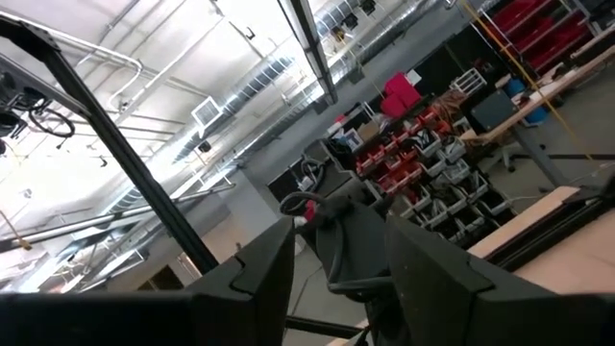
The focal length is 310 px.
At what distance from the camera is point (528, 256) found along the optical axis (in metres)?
0.596

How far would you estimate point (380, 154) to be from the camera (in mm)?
2225

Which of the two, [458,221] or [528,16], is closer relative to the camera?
[458,221]

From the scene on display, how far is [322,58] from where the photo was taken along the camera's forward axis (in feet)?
11.625

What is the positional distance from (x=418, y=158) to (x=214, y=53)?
251.7 cm

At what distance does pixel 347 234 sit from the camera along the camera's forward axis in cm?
25.2

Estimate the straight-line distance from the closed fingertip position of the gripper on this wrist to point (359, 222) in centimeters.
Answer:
14.4

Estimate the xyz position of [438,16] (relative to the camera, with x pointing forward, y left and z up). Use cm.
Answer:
(455.9, -192.6, 234.4)

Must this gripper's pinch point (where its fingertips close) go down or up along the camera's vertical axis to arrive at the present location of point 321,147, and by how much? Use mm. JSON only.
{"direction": "up", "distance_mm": 61}

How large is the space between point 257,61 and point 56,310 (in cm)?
434.1

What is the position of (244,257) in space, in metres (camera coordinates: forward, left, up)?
(0.073, 0.015, -0.019)

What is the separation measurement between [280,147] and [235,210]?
130.1 centimetres

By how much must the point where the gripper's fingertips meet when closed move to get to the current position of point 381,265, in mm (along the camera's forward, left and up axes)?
(115, -43, -47)

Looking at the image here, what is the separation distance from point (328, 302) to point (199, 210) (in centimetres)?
286.2

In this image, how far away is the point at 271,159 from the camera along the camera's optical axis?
513.4 cm

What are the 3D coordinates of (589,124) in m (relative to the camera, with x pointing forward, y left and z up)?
(3.007, -2.754, 0.494)

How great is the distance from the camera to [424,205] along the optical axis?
7.193ft

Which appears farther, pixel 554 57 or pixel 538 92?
pixel 554 57

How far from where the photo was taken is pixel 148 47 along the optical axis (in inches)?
109.10

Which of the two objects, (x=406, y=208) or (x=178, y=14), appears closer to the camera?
(x=406, y=208)

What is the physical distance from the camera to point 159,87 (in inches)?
128.11

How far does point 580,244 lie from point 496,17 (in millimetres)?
4513

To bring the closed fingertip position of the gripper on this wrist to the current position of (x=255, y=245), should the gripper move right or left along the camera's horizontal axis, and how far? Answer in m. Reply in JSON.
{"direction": "left", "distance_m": 0.024}

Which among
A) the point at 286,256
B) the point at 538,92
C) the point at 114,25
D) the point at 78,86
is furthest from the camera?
the point at 114,25

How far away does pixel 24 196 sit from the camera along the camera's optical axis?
3.053 meters

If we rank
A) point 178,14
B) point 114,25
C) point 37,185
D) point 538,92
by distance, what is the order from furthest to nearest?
point 37,185
point 178,14
point 114,25
point 538,92

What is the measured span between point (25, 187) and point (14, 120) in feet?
3.585
